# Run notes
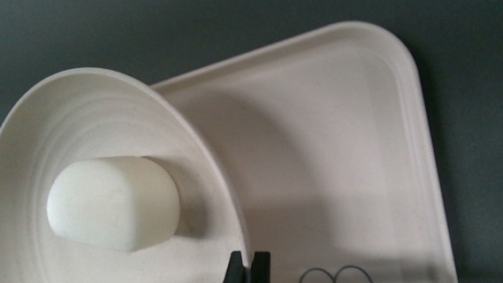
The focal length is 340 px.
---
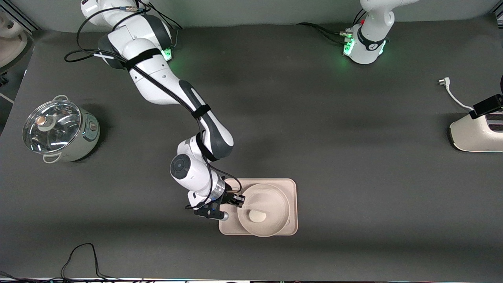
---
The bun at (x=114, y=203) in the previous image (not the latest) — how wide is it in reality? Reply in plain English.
I'd put it at 44 millimetres.

